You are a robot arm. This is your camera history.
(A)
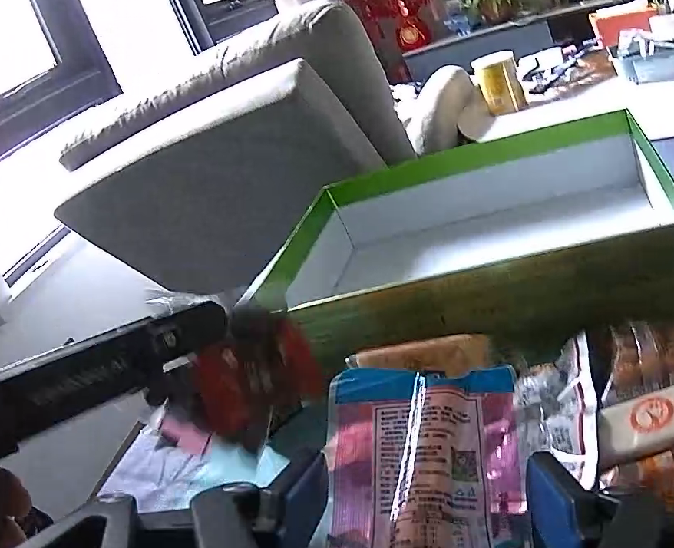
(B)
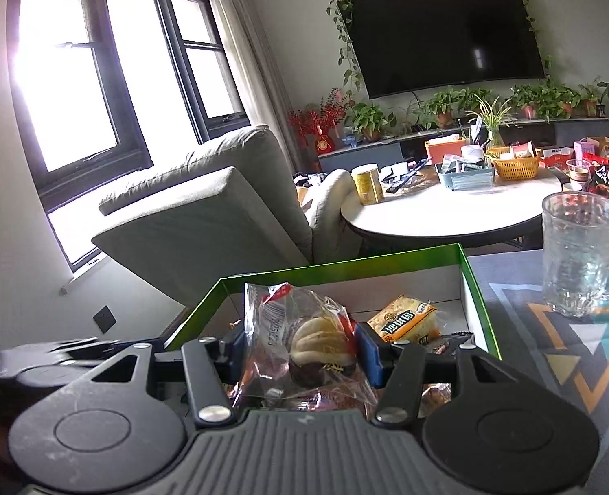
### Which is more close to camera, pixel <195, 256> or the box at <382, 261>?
The box at <382, 261> is closest.

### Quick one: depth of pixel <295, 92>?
About 7.9 ft.

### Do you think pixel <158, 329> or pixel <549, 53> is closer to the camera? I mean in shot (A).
Pixel <158, 329> is closer to the camera.

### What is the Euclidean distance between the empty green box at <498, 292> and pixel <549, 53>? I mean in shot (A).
That's roughly 3.5 ft.

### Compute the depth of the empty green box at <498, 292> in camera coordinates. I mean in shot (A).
About 1.0 ft.

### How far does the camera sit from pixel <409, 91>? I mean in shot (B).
Depth: 7.0 ft.

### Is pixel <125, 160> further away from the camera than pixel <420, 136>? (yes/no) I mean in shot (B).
no

